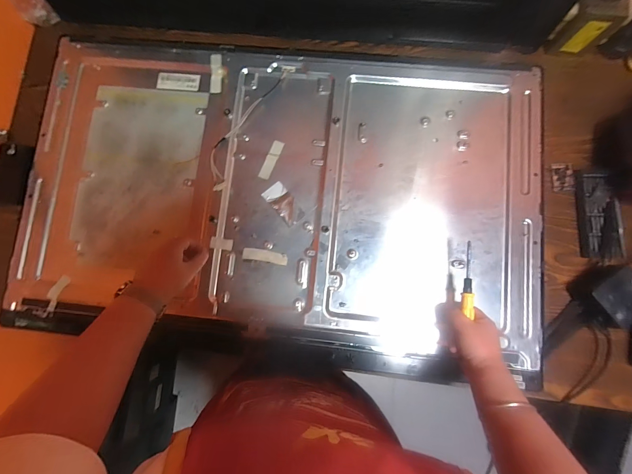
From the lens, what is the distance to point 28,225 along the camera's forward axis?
52.4 centimetres

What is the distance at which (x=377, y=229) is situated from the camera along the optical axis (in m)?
0.528

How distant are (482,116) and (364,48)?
0.245 m

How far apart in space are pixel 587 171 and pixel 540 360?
325 mm

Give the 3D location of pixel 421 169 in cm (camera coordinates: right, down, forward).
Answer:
(18.1, -11.7, 53.9)

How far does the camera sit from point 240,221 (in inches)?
20.88

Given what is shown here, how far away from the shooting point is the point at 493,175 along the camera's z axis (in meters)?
0.528

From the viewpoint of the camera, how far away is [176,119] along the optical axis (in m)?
0.545

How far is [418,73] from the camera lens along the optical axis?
55.9 centimetres

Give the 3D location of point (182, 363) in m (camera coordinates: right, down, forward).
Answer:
(-0.539, 0.511, 1.204)

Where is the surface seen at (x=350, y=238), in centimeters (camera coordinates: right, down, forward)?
(5.9, 0.4, 52.6)

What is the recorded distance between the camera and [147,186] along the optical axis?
1.763ft

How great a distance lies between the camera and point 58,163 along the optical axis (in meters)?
0.534

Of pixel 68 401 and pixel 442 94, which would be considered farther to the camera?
pixel 442 94

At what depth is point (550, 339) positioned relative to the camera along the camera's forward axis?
0.521 meters

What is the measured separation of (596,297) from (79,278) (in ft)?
2.788

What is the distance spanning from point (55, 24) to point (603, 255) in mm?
1055

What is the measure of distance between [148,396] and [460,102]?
1166 millimetres

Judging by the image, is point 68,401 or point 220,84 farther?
point 220,84

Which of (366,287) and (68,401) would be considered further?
(366,287)

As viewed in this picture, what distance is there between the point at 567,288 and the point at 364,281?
33.9cm
